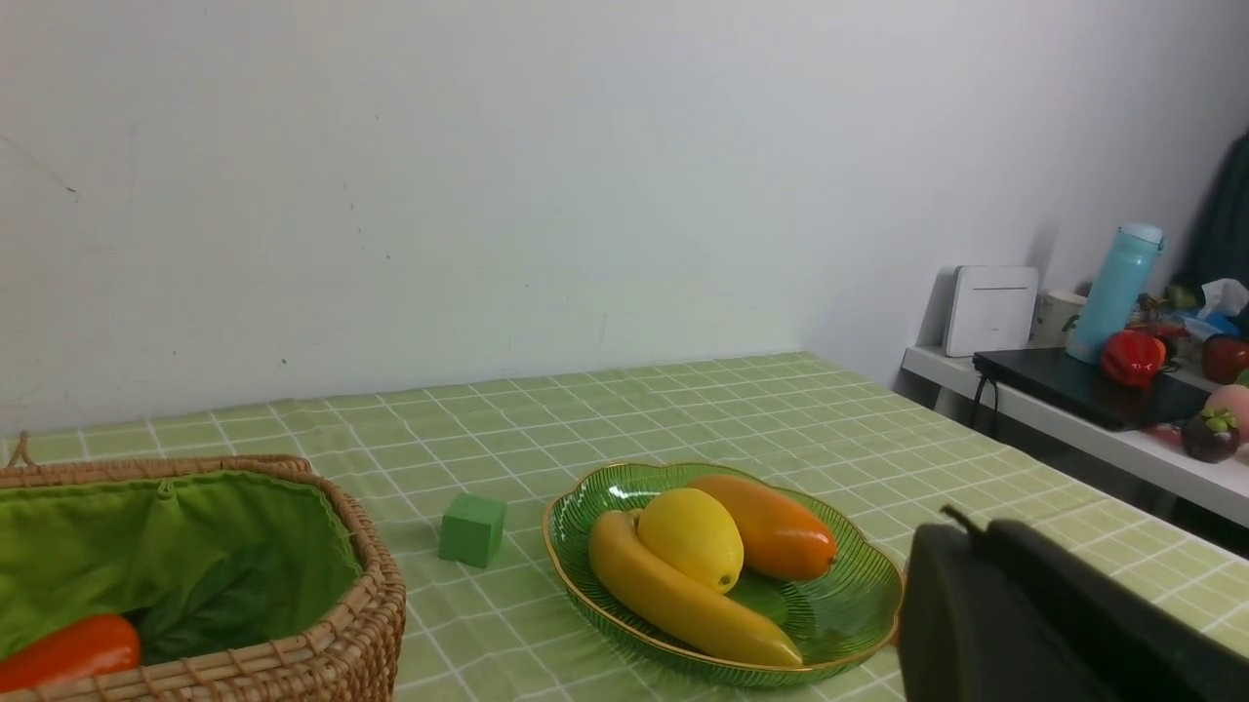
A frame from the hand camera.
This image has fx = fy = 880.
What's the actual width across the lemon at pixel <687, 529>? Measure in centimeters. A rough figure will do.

~7 cm

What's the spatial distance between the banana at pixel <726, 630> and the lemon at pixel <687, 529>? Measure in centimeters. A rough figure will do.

~8 cm

